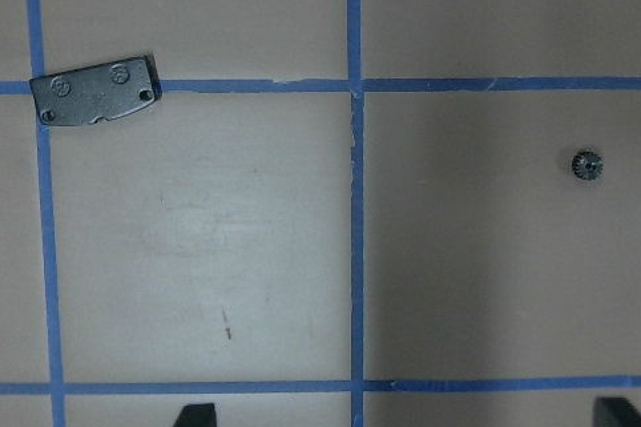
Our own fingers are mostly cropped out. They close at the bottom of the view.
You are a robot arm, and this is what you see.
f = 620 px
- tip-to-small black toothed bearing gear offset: Right: 16.5 cm, up: 4.1 cm, forward: 32.3 cm
